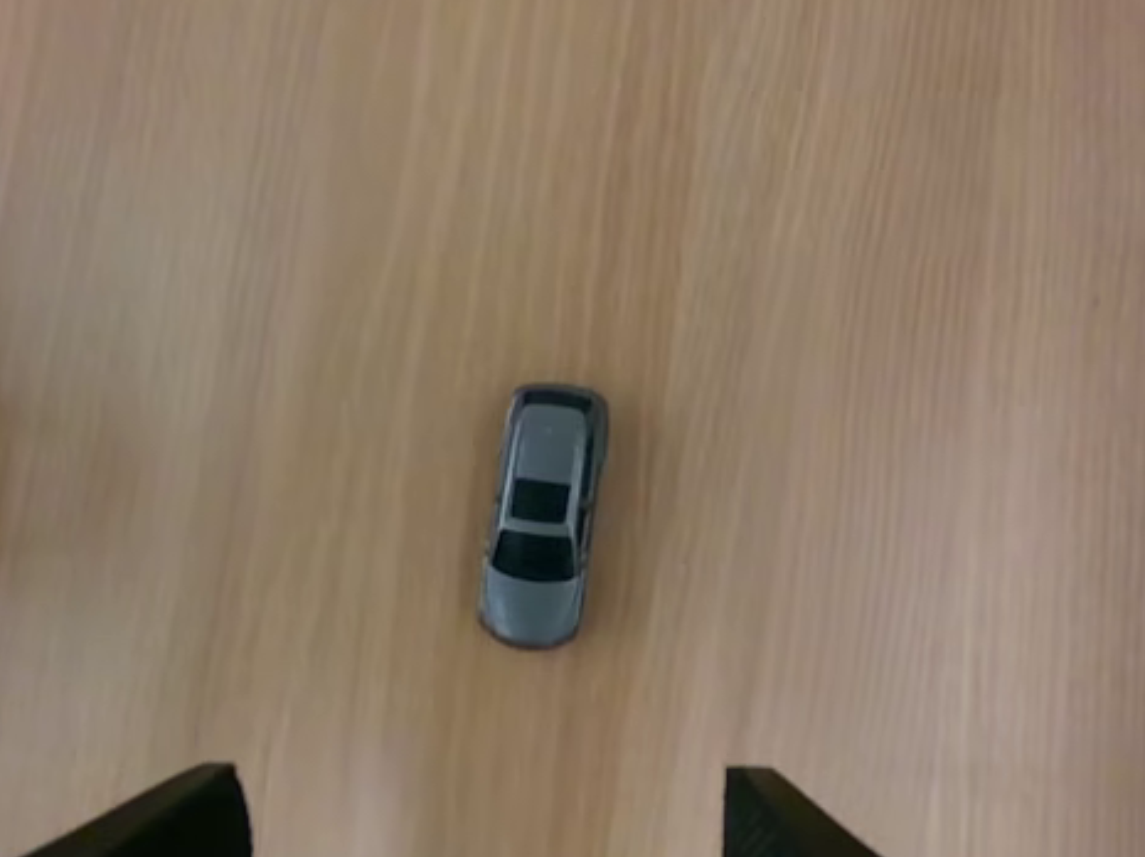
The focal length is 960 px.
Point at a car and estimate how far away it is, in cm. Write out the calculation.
Location: (557, 422)
Endpoints: (522, 647), (565, 384)
Size in pixels = √((565 − 522)² + (647 − 384)²) = 266 px
True size ≈ 6.8 cm
Depth = focal length × true size / size in pixels = 960 × 6.8 / 266 = 24.5 cm
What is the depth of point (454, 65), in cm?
26.0
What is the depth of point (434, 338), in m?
0.256
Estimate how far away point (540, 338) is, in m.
0.258
